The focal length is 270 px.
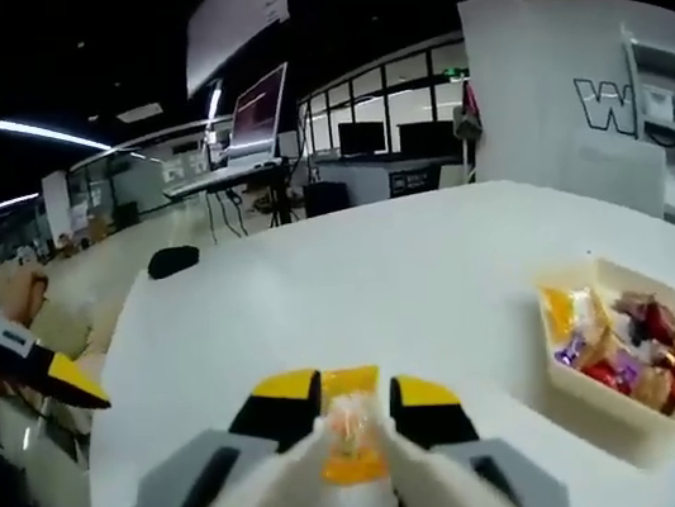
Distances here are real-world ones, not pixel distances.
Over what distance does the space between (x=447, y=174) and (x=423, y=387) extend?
2394 millimetres

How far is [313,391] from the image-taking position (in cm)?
8.5

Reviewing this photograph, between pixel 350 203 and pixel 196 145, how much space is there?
16.587 feet

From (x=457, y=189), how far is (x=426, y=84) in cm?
326.9

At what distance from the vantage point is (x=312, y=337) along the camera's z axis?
0.685 feet

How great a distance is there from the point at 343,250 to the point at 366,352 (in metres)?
0.206

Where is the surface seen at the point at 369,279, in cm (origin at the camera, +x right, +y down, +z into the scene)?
(3.5, 2.9, 29.0)

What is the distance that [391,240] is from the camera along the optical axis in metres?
0.393

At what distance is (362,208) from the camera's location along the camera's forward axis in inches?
23.43

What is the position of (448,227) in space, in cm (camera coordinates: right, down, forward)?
(18.7, -4.4, 42.0)

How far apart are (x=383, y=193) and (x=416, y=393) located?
210.9 centimetres

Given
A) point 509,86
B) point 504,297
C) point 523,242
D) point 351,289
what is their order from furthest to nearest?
1. point 509,86
2. point 523,242
3. point 351,289
4. point 504,297

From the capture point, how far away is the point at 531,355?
0.146 metres

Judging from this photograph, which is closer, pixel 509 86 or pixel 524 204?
pixel 524 204

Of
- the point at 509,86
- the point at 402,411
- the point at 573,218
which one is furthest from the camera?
the point at 509,86

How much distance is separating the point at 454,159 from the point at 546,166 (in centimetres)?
89.4

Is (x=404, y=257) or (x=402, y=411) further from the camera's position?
(x=404, y=257)

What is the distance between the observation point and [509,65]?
1.541 meters

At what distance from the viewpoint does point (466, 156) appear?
2.204m

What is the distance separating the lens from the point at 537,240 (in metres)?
0.329

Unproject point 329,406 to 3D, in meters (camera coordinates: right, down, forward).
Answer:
(-0.005, 0.081, 0.125)

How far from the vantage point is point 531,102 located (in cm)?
155.3

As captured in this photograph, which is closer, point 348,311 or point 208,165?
point 348,311
